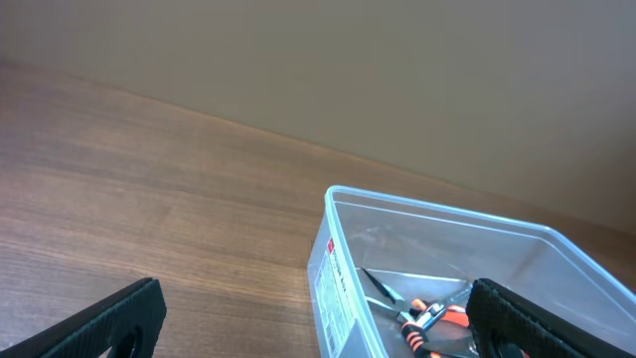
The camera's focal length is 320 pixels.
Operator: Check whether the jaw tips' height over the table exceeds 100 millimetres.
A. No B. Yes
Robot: B
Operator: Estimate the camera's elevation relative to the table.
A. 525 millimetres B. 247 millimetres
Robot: B
